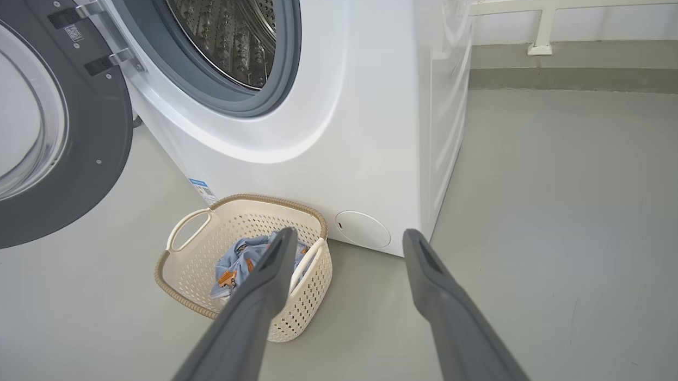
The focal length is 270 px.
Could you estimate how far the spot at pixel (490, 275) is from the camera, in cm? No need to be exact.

roughly 45 cm

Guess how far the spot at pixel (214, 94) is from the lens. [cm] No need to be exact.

roughly 45 cm

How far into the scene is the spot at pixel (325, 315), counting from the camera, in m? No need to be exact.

roughly 0.46 m

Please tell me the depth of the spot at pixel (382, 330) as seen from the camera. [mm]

roughly 423 mm

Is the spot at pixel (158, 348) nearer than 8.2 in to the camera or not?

no

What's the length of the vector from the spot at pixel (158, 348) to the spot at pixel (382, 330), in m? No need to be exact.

roughly 0.41 m

